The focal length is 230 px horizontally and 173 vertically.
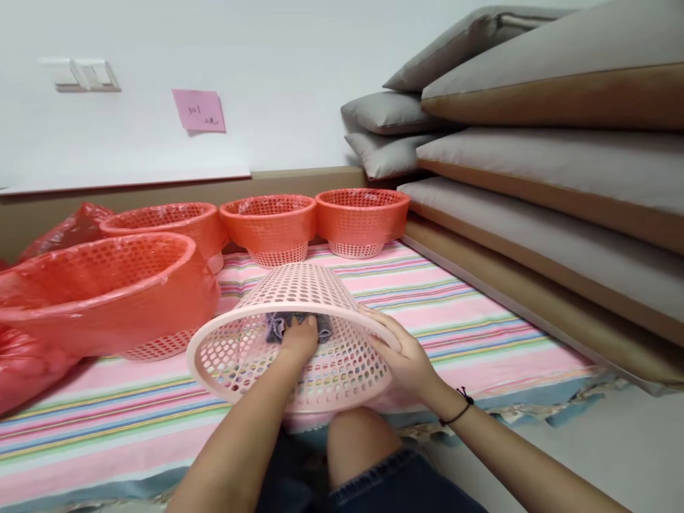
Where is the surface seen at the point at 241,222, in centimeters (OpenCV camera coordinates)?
(-27.7, -12.4, 58.7)

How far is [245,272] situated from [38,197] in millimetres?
962

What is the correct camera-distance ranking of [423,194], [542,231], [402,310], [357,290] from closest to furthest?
[542,231] < [402,310] < [357,290] < [423,194]

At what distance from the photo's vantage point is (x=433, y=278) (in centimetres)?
75.2

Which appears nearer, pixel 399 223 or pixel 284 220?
pixel 284 220

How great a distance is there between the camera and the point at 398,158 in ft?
2.524

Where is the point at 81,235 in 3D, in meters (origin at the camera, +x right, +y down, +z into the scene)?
(-0.786, -0.084, 0.573)

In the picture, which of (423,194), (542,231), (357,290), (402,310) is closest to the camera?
(542,231)

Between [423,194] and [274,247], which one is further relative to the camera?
[423,194]

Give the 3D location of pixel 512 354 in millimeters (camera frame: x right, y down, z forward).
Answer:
(334, 261, 517)

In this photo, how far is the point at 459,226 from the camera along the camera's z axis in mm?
663

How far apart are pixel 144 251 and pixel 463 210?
80.2 cm

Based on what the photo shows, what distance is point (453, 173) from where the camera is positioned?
2.101ft

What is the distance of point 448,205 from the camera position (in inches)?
26.90

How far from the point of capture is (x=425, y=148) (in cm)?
66.1

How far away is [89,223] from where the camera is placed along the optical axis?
56.8cm

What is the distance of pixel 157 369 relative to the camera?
15.62 inches

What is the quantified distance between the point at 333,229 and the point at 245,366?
546mm

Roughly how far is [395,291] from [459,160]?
18.03 inches

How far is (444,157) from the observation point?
620 millimetres

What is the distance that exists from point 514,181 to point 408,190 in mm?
349

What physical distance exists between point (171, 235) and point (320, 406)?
51.4 centimetres
